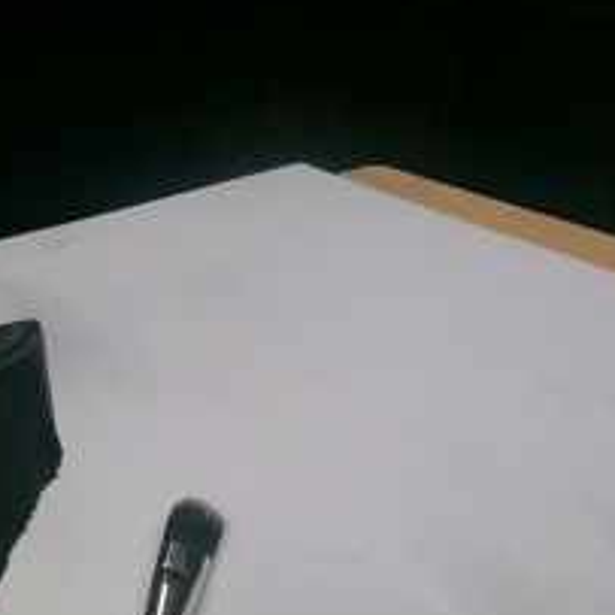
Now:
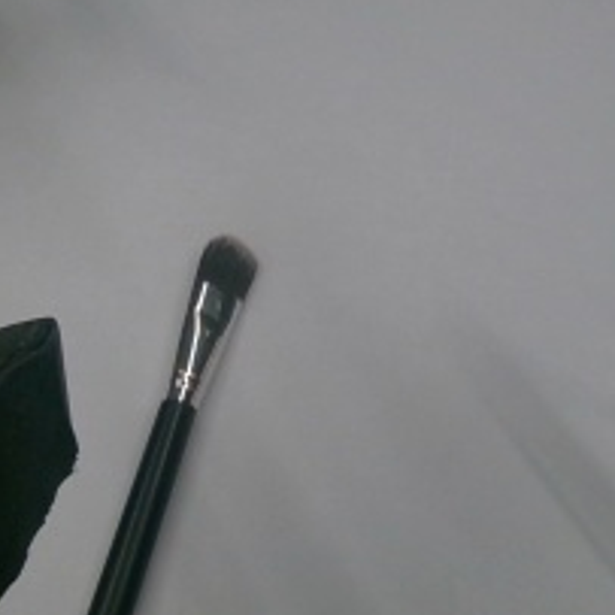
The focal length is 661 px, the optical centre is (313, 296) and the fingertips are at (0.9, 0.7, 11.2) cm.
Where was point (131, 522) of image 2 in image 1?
out of view
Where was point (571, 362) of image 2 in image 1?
[547, 559]
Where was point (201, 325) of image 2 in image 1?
[169, 581]
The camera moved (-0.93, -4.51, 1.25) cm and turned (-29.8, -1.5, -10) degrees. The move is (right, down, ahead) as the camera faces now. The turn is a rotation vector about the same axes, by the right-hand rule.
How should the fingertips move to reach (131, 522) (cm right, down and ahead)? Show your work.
In image 1: out of view, so can't triangulate
Depth ≈ 18.9 cm
Right of the camera = (x - centre x) · depth / focal length = (131 - 313) · 18.9 / 661 = -5.2 cm
Down from the camera = (y - centre y) · depth / focal length = (522 - 296) · 18.9 / 661 = 6.5 cm
Offset = (right, down, depth) - fingertips = (-5.2, 6.5, 18.9) - (0.9, 0.7, 11.2) = (-6.1, 5.8, 7.7) cm
Is that point where the fingertips would close? no
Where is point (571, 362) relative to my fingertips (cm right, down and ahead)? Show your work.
In image 1: (547, 559)
Lens distortion: small
With the camera's turn undone = (547, 559) rotated by (29.8, 1.5, 10) degrees = (531, 240)
Parallax in y = 240 - 362 = -122 px
Pixels from centre = 240 - 296 = -56 px
Depth = (focal length · move down - pixels from centre · move ahead) / parallax = (661 · (-4.51) - (-56) · 1.25) / (-122) = (-2981.11 - (-70)) / (-122) = -2911.11 / (-122) = 23.9 cm
Right of the camera = (x - centre x) · depth / focal length = (571 - 313) · 23.9 / 661 = 9.3 cm
Down from the camera = (y - centre y) · depth / focal length = (362 - 296) · 23.9 / 661 = 2.4 cm
Offset = (right, down, depth) - fingertips = (9.3, 2.4, 23.9) - (0.9, 0.7, 11.2) = (8.4, 1.7, 12.7) cm
Is that point where the fingertips would close? no
